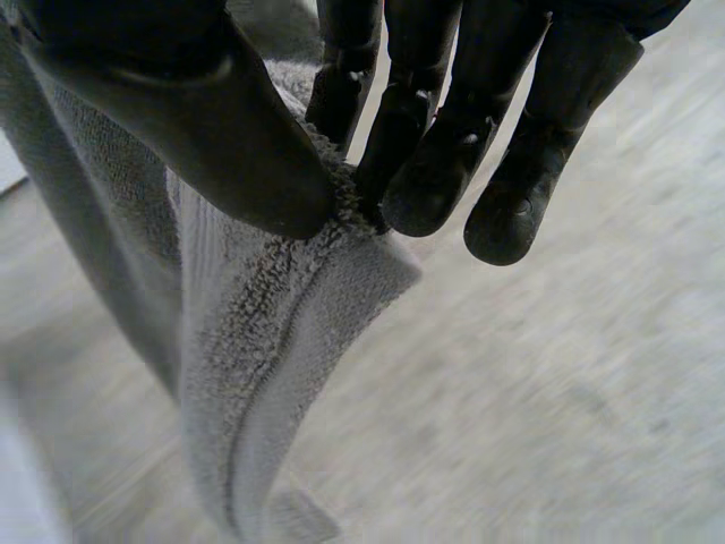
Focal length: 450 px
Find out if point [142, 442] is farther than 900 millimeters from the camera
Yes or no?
No.
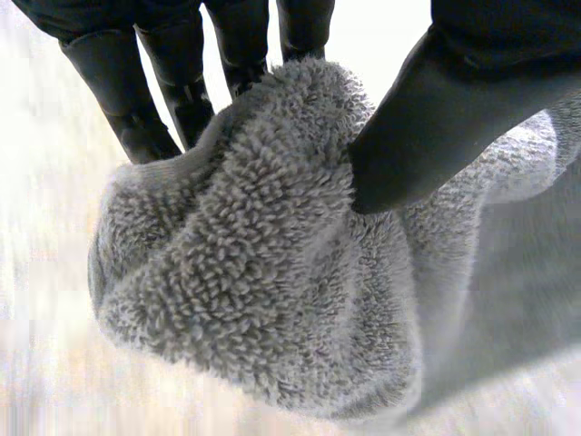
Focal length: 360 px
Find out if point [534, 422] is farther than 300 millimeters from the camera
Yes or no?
Yes.
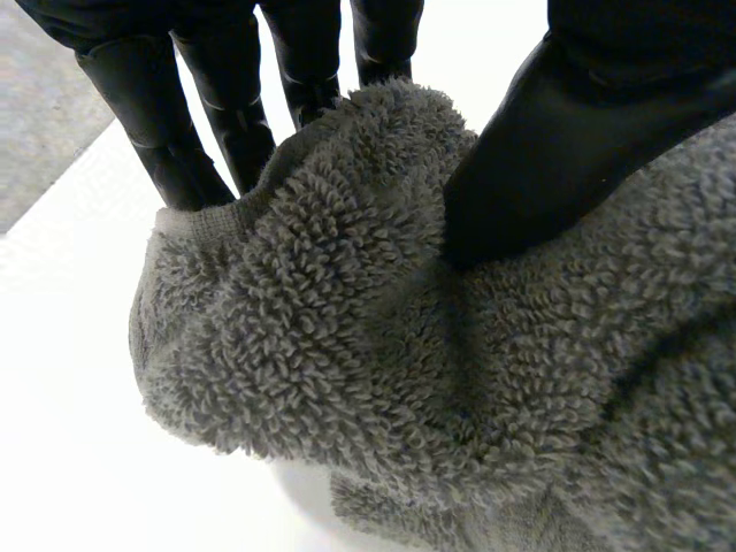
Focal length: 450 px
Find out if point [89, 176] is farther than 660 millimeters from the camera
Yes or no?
No.
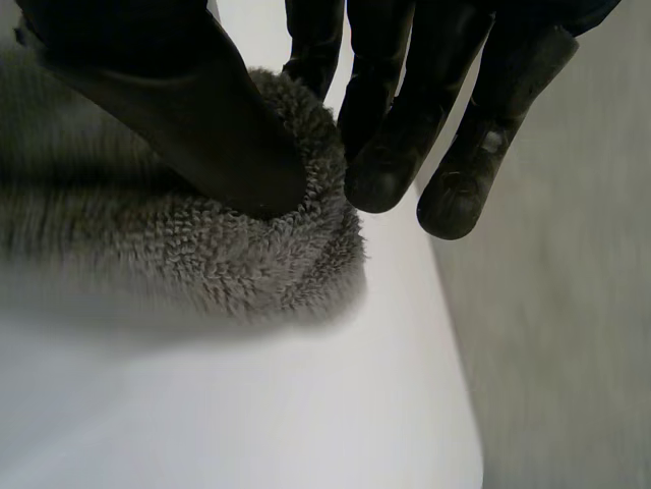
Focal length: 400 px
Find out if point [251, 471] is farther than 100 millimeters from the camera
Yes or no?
Yes.
